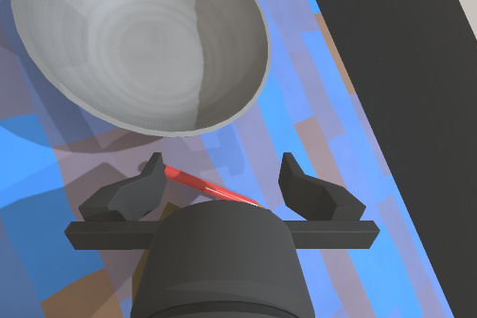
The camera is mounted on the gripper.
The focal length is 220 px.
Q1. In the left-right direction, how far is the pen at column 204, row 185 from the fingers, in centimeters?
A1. Left by 1.3 cm

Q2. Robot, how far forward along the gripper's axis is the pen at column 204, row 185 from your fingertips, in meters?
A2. 0.012 m

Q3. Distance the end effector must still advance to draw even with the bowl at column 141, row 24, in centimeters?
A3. 8.5 cm

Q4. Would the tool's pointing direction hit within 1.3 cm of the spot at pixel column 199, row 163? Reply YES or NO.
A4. NO

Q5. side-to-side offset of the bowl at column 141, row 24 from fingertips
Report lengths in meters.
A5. Left by 0.062 m

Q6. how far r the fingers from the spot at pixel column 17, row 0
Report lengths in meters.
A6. 0.132 m

